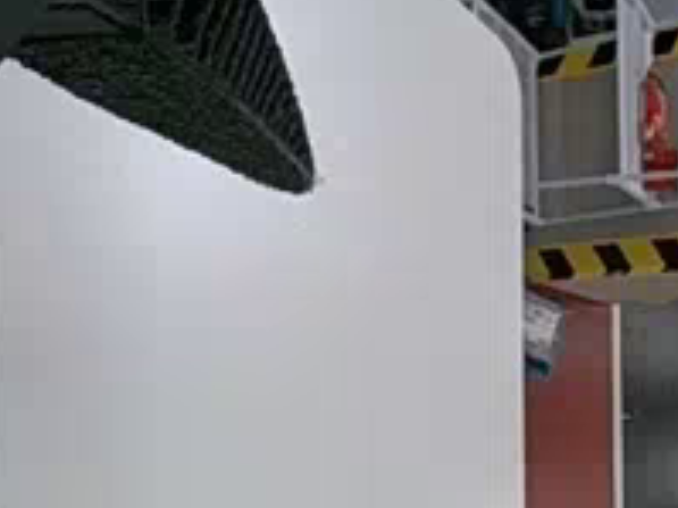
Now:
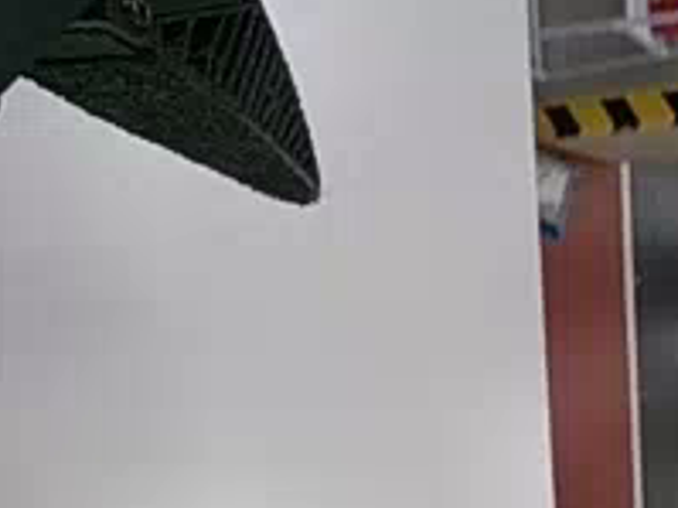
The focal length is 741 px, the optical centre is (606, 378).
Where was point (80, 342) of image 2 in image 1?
[37, 495]
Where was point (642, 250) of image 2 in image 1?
[630, 387]
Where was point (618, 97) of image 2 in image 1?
[610, 243]
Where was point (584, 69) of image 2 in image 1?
[578, 217]
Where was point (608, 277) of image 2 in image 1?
[596, 413]
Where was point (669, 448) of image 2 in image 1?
out of view
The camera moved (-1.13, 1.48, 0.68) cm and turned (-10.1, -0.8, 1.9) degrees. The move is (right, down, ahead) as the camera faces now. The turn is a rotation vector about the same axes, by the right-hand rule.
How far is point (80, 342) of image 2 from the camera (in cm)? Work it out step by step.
In image 1: (37, 495)
Lens distortion: too large to triangulate
Depth by eye: about 26.7 cm
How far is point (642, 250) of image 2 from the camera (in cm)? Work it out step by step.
In image 1: (630, 387)
Lens distortion: small
Corrected for the turn = (630, 387) rotated by (10.1, 0.8, -1.9) degrees = (639, 254)
Disparity in y = 254 - 250 = 4 px, too small to triangulate
Depth by eye: about 333.5 cm
